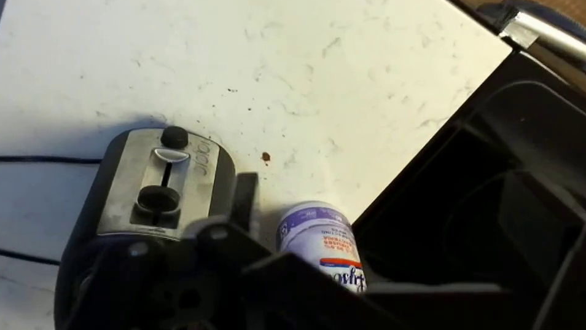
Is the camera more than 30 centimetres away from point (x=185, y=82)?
yes
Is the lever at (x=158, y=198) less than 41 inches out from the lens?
yes
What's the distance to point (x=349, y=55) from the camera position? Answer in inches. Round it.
I'd say 19 inches.
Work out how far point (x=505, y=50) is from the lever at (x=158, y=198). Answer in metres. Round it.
Straight line: 0.40 metres.
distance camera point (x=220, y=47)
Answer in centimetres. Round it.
48 centimetres from the camera.
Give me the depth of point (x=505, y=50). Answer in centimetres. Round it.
Roughly 49 centimetres from the viewpoint.
